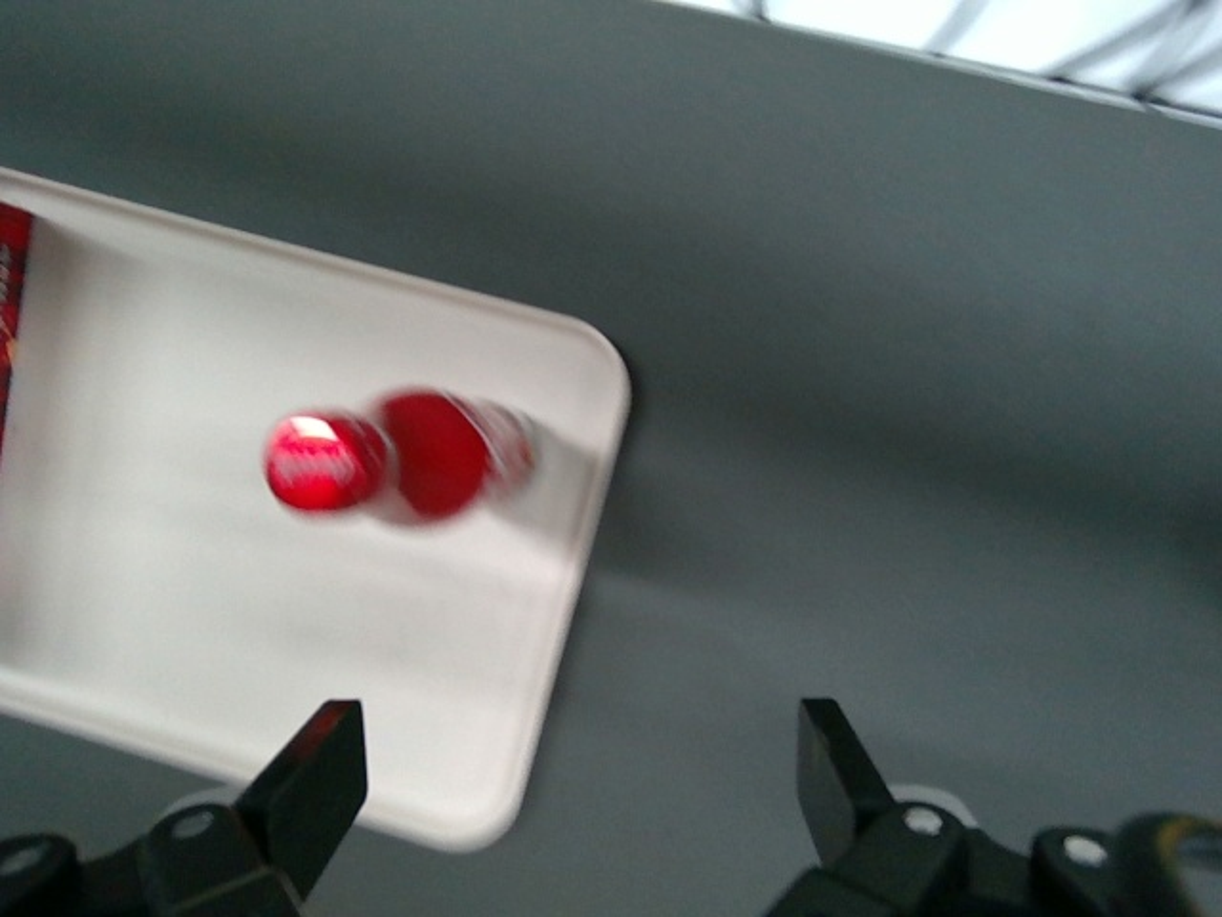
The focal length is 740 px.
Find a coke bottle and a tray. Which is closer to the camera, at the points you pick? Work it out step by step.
Coke bottle: pixel (394, 461), depth ≈ 21.7 cm
Tray: pixel (170, 631), depth ≈ 37.6 cm
Compare the depths: 21.7 < 37.6
Closer to the camera: coke bottle
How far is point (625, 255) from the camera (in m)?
0.36
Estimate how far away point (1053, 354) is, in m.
0.36
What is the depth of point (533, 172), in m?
0.36
